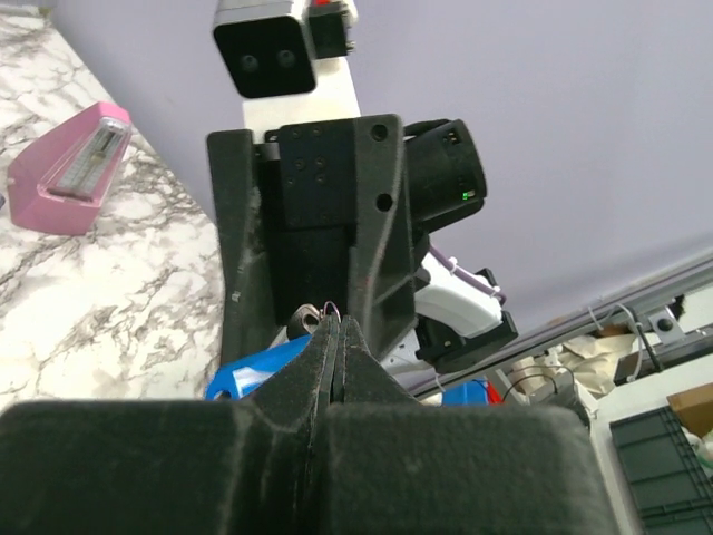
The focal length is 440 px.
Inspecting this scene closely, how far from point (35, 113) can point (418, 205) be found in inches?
27.93

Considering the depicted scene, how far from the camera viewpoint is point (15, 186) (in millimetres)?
582

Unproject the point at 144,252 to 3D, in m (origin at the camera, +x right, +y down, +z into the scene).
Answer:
(-0.358, -0.034, 0.722)

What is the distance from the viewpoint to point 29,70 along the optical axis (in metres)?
0.710

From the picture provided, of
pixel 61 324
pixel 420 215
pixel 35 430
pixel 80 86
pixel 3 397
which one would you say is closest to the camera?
pixel 35 430

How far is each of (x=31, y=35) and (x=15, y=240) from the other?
42.5 cm

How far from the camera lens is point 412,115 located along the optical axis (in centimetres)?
73.6

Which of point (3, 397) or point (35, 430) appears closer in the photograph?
point (35, 430)

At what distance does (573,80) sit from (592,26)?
0.073 meters

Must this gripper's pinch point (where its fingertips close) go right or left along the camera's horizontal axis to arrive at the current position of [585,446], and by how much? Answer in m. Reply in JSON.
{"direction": "right", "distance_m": 0.023}

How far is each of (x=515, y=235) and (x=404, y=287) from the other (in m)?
0.630

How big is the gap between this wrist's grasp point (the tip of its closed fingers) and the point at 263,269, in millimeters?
68

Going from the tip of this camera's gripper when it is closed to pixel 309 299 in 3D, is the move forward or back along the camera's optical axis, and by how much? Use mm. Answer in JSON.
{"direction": "forward", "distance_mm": 73}

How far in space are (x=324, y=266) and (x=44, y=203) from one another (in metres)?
0.530

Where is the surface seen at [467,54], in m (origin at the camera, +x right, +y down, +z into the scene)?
(0.169, -0.342, 0.678)

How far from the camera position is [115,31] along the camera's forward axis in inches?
32.14

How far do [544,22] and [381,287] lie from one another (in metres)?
0.634

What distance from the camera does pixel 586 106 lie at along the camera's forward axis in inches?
26.24

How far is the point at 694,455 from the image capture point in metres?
2.181

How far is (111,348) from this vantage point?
602 millimetres

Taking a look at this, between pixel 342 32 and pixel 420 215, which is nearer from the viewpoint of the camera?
pixel 342 32

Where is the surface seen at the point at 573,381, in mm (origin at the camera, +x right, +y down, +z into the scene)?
(491, 250, 995)

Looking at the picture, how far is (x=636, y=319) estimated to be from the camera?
630 millimetres

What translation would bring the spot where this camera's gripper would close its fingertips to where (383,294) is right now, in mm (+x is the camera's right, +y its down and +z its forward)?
(17, -9, 39)

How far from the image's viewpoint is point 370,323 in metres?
0.166

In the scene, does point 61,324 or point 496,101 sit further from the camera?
point 496,101

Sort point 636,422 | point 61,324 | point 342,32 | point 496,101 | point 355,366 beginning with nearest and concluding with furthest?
point 355,366
point 342,32
point 61,324
point 496,101
point 636,422
